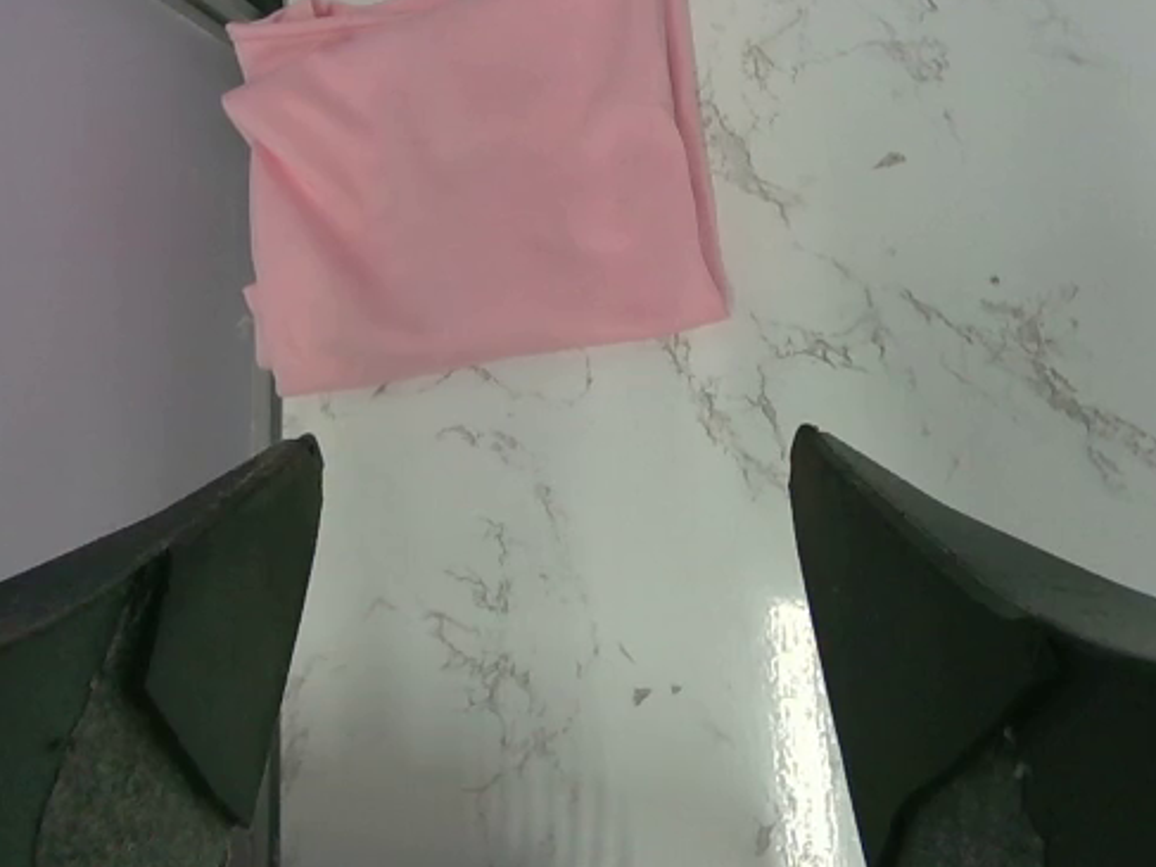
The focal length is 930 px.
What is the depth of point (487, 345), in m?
0.399
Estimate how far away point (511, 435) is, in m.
0.407
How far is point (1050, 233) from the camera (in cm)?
34.4
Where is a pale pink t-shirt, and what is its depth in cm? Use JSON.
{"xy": [480, 160], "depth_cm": 40.4}
